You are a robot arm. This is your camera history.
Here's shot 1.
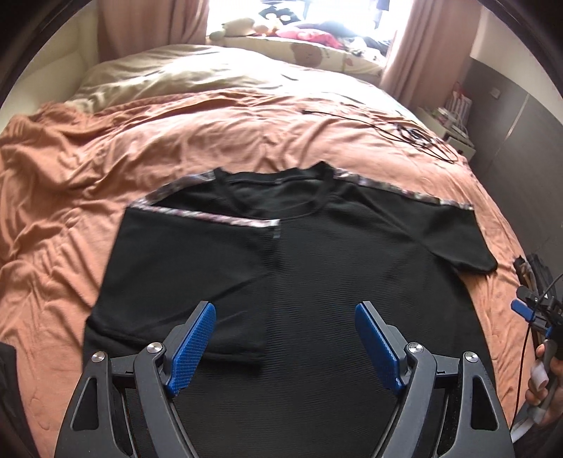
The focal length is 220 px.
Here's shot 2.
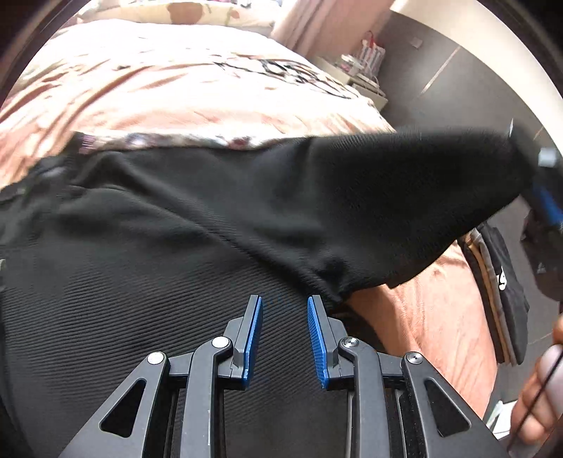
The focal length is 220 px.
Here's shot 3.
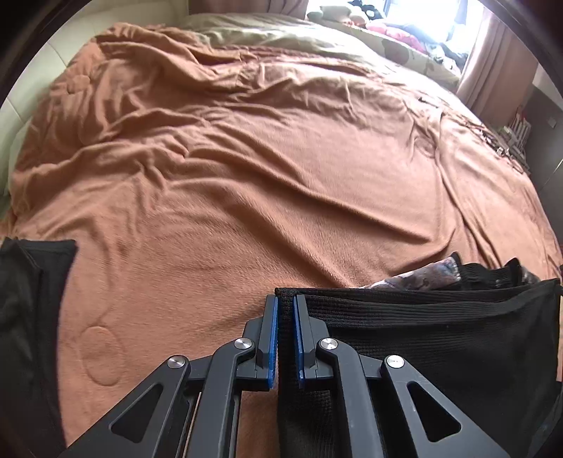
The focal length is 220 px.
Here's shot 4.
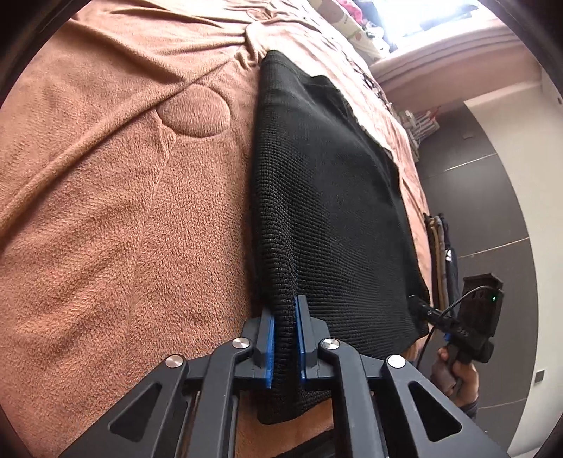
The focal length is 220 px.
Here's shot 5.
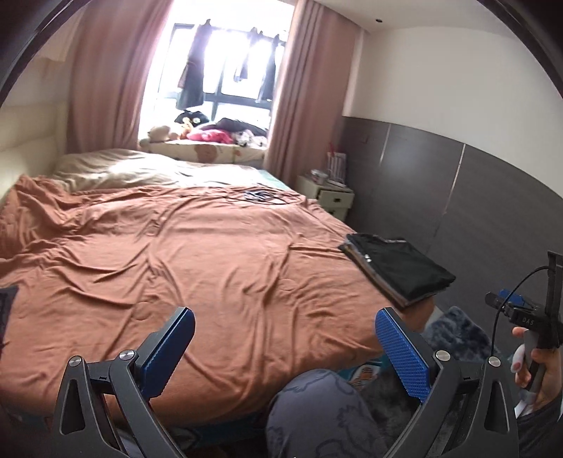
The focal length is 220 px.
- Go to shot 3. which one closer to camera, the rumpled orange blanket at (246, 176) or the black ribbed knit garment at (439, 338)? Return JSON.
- {"answer": "black ribbed knit garment"}
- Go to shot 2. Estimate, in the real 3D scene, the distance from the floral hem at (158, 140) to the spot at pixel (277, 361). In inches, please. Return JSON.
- {"answer_in": 8.9}
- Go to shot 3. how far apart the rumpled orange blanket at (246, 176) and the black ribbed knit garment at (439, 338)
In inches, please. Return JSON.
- {"answer_in": 8.9}
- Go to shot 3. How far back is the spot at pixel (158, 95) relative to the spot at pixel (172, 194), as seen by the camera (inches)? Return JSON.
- {"answer_in": 2.7}
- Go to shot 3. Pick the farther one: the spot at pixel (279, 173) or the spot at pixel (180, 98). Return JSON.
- {"answer": "spot at pixel (180, 98)"}
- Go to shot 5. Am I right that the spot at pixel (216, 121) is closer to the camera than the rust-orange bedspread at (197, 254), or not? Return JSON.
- {"answer": false}
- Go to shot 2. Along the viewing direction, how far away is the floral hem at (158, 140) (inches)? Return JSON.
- {"answer_in": 6.9}
